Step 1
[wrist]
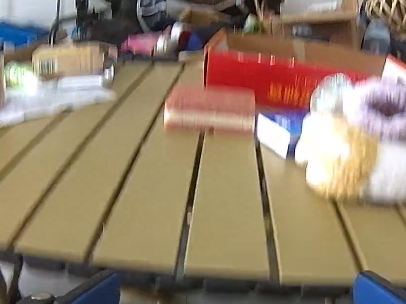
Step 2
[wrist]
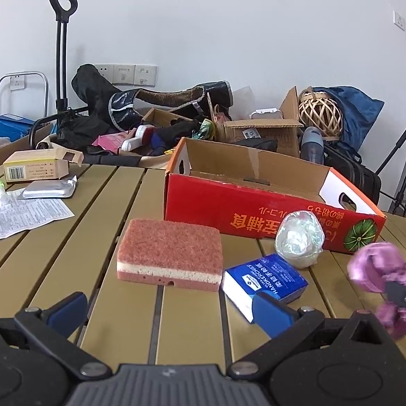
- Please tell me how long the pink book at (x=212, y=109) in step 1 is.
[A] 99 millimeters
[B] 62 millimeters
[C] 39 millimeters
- A
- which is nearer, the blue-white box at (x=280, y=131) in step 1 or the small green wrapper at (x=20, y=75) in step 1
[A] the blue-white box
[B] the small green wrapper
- A
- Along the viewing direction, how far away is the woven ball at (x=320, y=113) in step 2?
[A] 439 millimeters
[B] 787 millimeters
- B
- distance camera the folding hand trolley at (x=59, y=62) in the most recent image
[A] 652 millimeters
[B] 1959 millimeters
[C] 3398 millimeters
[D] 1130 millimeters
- A
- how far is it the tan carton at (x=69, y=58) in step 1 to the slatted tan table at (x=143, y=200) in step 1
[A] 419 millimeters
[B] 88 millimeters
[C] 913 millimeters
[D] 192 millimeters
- A
